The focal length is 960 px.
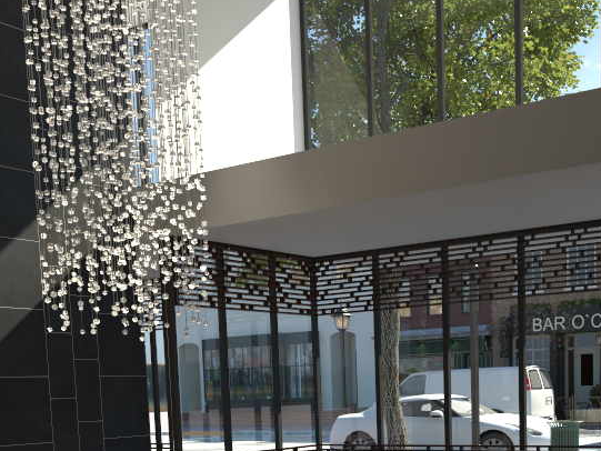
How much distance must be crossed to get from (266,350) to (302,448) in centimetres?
125

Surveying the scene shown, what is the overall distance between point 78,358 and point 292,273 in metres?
3.09

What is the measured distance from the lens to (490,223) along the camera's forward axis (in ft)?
30.7

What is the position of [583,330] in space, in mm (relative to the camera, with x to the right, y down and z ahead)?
(2734, 965, 9251)

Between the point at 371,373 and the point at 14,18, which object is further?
the point at 371,373

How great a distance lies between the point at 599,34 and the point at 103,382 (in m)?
5.58

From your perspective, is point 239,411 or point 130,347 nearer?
point 130,347

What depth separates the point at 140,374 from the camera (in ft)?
29.7

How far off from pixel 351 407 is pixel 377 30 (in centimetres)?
400

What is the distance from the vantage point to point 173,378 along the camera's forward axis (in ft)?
30.6

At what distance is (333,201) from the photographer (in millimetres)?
8376

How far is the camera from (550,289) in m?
9.48

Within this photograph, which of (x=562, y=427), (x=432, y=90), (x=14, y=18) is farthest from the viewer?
(x=432, y=90)

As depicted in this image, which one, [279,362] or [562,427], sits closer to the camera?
[562,427]

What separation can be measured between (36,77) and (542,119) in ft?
13.7

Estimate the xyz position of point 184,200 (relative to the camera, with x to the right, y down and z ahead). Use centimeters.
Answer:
(-107, -20, 943)

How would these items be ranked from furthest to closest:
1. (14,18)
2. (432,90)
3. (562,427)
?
(432,90)
(562,427)
(14,18)

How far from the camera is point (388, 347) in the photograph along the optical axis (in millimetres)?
10598

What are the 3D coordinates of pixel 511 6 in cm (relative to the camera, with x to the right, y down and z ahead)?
(207, -205, 1022)

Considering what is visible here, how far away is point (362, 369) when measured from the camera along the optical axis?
10.8 metres

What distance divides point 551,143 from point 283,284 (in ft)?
14.4

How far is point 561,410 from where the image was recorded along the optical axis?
926cm

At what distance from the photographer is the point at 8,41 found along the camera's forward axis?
8559 millimetres
